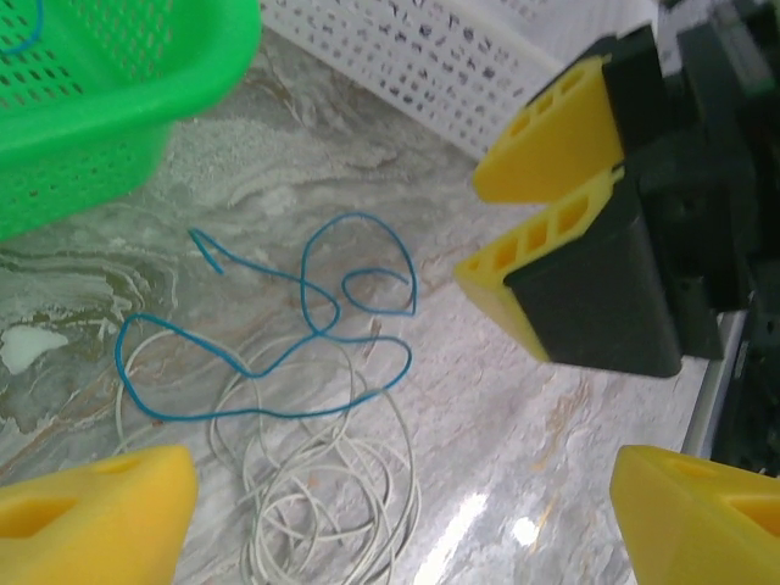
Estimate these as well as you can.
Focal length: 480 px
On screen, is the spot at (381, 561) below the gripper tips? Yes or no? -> Yes.
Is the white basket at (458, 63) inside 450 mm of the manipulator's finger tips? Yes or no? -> Yes.
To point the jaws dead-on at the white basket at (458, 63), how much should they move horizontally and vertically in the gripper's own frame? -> Go 3.2 cm right and 7.3 cm up.
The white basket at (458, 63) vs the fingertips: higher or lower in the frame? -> The white basket at (458, 63) is higher in the frame.
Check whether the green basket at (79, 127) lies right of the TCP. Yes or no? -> No.
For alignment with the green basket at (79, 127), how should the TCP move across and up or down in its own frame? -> You'd move 9.1 cm left and 5.6 cm up.
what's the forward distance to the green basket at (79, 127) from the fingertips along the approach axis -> I'd say 7.0 cm.
